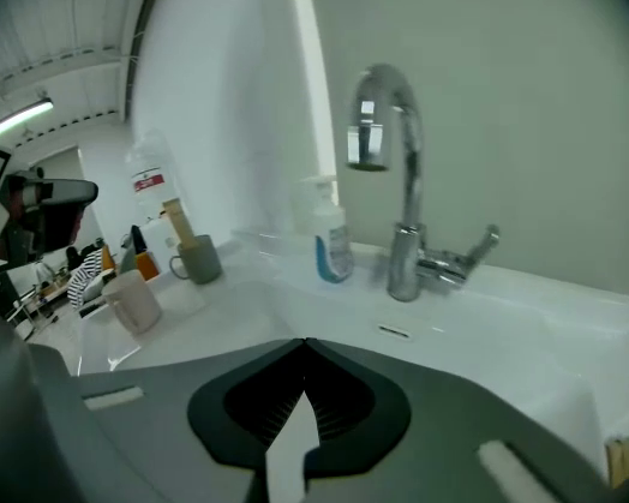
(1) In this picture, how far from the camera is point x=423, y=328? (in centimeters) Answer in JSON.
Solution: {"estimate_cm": 20.7}
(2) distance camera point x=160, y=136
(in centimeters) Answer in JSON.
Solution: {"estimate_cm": 78.2}
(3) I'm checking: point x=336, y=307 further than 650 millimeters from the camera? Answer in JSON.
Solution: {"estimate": false}
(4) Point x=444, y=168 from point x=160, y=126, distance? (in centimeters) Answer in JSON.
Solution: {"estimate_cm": 148.7}
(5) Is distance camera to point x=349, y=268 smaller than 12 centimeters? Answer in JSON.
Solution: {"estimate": false}
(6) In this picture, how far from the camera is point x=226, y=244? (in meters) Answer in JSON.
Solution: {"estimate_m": 0.511}
